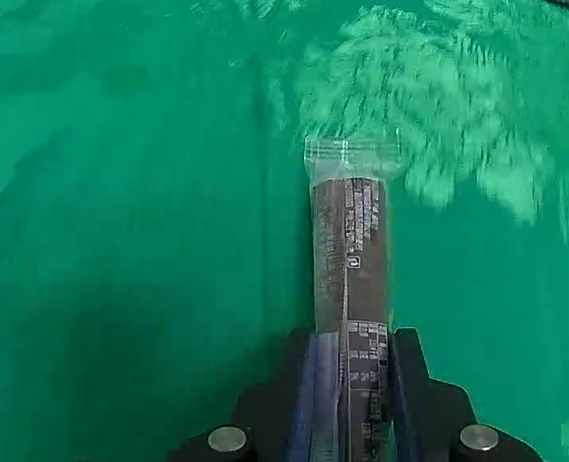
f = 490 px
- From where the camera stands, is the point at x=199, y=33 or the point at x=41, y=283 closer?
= point at x=41, y=283
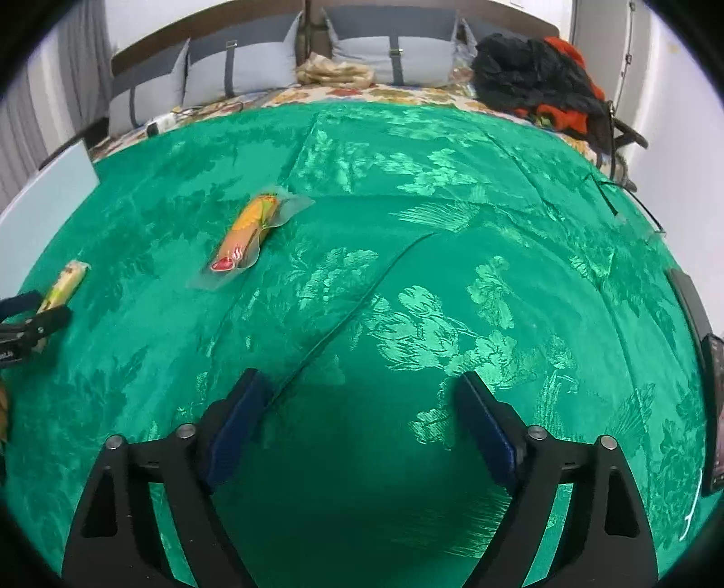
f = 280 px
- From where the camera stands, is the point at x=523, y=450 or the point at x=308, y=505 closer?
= point at x=523, y=450
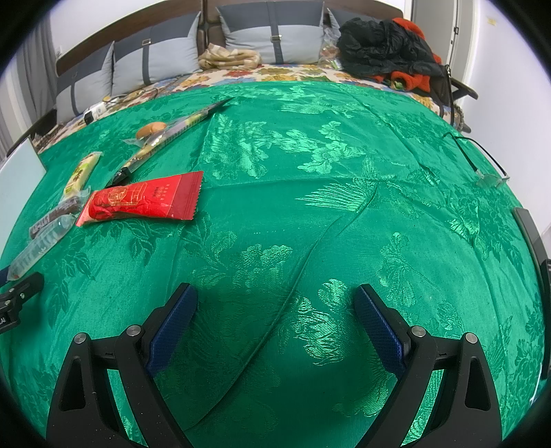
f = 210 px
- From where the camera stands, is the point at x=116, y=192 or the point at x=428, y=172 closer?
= point at x=116, y=192
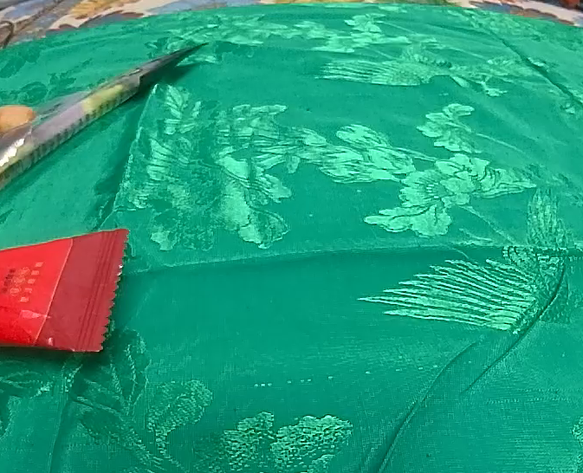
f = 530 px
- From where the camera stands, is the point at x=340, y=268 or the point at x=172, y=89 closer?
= point at x=340, y=268
